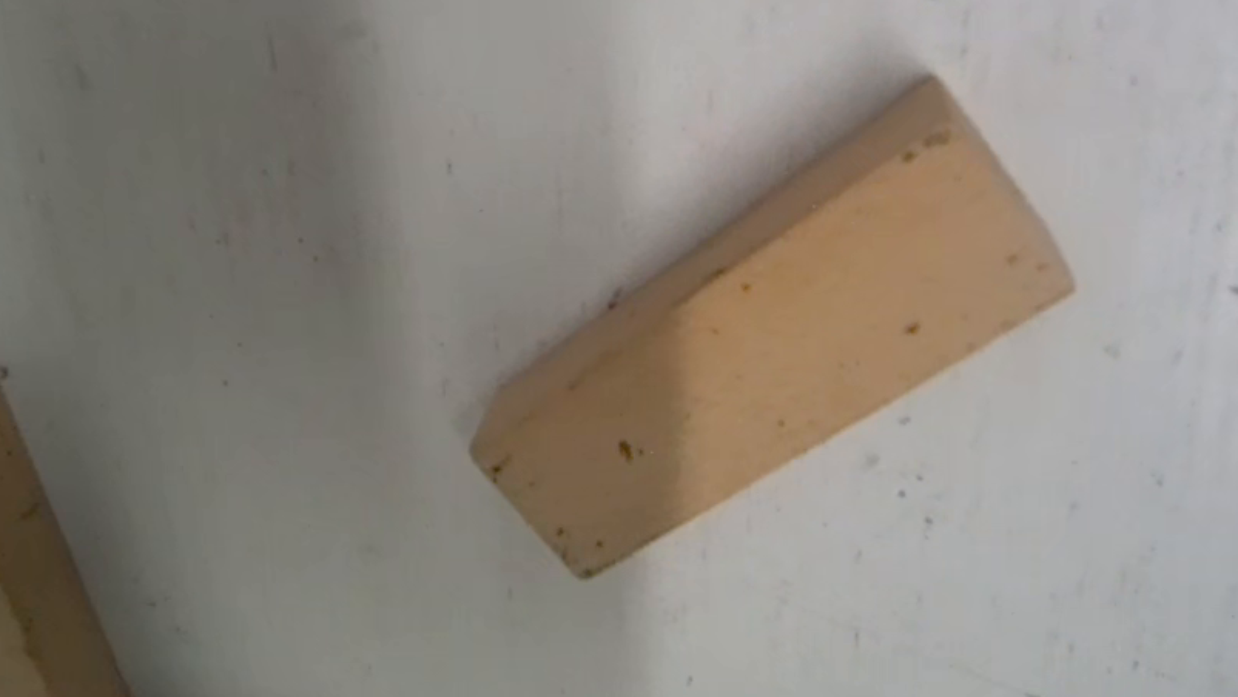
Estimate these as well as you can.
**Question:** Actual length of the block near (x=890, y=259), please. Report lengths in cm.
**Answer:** 7.3 cm or so.

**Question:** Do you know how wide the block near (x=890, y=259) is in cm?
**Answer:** That'd be about 2.6 cm.

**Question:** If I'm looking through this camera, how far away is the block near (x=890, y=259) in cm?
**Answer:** 11.5 cm from the camera.

